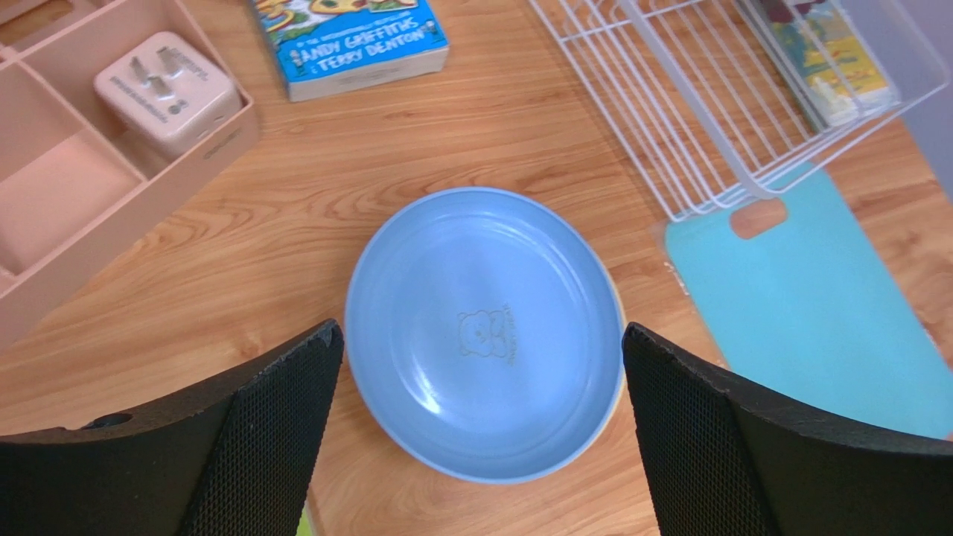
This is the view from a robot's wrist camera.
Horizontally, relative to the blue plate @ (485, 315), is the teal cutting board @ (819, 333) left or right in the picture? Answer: Right
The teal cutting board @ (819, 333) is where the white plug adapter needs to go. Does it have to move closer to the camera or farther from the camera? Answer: Farther
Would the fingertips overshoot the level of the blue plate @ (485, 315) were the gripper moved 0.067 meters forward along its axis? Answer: No
